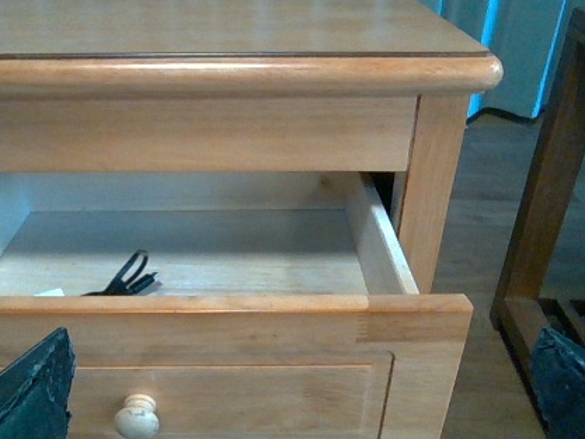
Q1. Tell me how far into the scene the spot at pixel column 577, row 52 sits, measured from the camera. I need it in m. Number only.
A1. 0.658

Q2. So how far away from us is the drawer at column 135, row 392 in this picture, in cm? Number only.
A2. 32.0

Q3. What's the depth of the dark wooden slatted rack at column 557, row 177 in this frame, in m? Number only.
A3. 0.743

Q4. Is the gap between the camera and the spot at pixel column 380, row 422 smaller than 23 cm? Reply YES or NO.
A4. NO.

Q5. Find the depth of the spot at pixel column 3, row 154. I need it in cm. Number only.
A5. 39.7

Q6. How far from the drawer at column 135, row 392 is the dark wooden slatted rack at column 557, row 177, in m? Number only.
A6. 0.623

